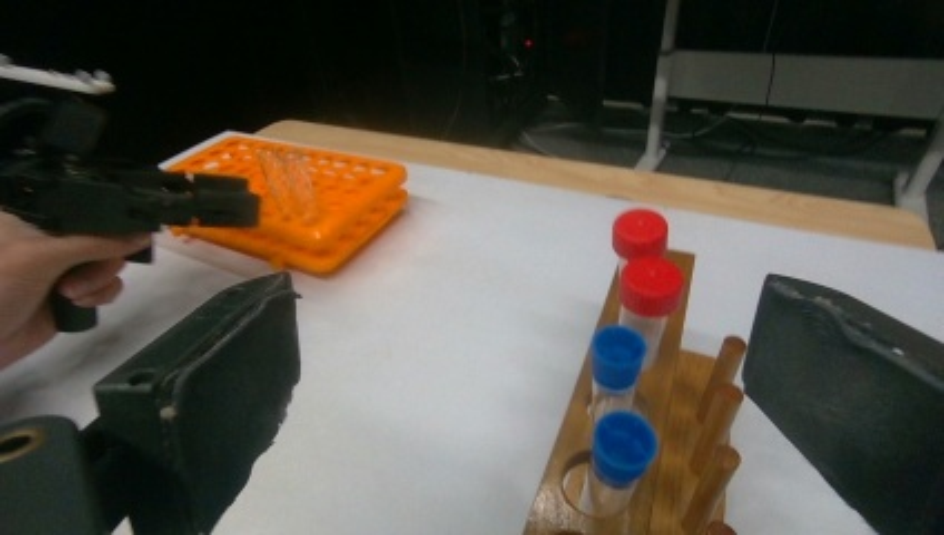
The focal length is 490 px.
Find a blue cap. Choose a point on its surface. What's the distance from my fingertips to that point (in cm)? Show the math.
Where the fingertips would meet: pixel (509, 294), depth ~ 11.2 cm
Blue cap: pixel (624, 435), depth ~ 13.0 cm
Forward = object depth - fingertip depth = 13.0 - 11.2 = 1.8 cm
Right of the fingertips ~ 3.3 cm
Down from the fingertips ~ 3.9 cm
Straight-line distance = sqrt(forward**2 + right**2 + down**2) = sqrt(1.8**2 + 3.3**2 + 3.9**2) = 5.4 cm
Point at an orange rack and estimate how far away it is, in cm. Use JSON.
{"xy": [332, 195], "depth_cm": 41.1}
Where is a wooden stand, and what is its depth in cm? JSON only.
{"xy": [689, 397], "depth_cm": 25.8}
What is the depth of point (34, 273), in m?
0.276
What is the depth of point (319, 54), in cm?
162.6
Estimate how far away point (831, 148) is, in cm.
171.8
